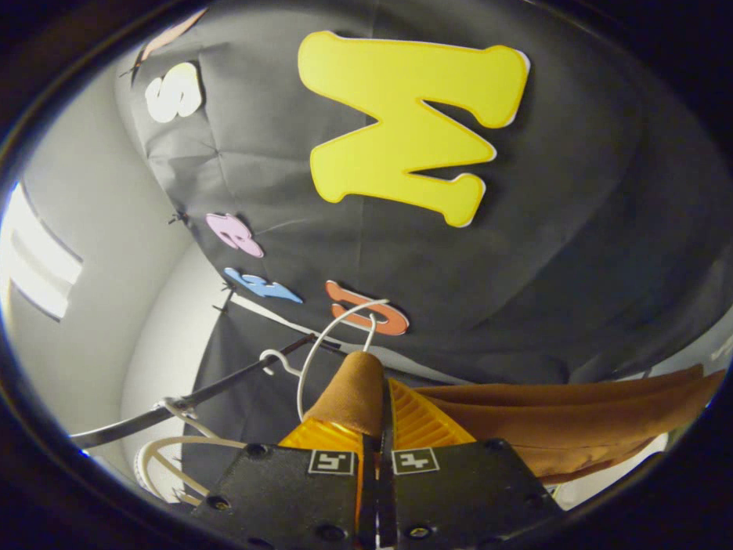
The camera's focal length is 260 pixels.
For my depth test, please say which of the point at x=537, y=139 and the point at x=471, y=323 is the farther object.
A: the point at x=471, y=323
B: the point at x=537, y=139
A
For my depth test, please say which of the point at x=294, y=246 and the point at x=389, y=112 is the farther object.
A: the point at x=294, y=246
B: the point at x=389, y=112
A
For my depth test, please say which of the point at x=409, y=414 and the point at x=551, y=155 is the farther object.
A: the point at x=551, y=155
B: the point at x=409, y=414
A
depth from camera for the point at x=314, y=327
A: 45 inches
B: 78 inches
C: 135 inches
A
